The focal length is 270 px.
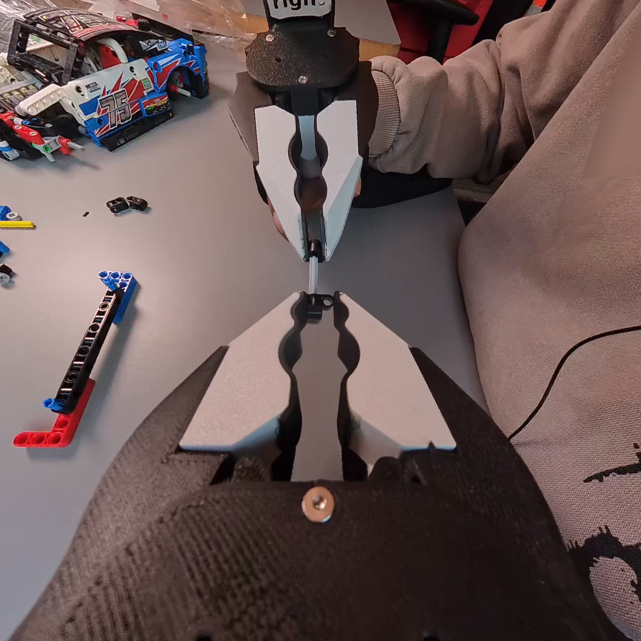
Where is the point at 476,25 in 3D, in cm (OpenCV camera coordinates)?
(43.1, -81.6, 74.3)

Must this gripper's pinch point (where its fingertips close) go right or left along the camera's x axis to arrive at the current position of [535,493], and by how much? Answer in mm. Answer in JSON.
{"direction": "right", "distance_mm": 44}

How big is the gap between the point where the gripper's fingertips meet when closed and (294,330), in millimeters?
53

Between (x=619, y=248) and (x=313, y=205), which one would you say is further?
(x=313, y=205)

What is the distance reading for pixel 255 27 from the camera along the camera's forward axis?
0.441 metres

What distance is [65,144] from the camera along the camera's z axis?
0.830 feet

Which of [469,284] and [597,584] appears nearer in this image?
[597,584]

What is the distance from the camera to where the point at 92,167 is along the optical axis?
265 mm

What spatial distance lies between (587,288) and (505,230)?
83 mm

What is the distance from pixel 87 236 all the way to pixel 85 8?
1.048ft

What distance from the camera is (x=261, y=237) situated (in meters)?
0.251

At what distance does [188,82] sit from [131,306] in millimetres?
332

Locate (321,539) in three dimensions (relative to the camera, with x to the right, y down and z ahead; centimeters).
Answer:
(0.0, 3.7, 4.6)

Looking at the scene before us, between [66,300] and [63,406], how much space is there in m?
0.088

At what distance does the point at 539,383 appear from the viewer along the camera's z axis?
17.1cm

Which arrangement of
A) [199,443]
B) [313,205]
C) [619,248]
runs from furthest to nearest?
[313,205] → [619,248] → [199,443]

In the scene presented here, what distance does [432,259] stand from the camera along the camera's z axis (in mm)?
268

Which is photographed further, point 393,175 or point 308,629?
point 393,175

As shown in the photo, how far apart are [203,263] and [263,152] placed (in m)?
0.106

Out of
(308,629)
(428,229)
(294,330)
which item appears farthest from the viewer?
(428,229)

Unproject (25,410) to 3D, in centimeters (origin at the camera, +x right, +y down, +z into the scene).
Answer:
(-17.3, 5.3, 15.7)

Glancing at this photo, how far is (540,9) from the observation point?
3.953ft

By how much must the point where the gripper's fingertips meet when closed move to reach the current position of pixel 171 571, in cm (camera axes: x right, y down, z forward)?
(-2.3, 5.4, -11.0)

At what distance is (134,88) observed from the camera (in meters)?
0.285

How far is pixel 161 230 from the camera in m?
0.239

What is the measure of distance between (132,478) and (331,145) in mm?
179

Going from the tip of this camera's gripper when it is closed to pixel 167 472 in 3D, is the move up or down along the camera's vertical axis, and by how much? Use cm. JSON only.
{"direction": "down", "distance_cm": 4.8}
